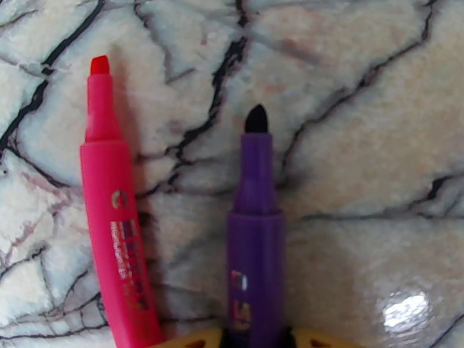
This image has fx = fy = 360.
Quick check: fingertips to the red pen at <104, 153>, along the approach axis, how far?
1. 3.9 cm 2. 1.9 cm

2

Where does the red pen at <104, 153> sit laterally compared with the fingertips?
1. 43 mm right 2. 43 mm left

2

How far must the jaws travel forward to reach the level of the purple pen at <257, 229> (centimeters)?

0.6 cm.

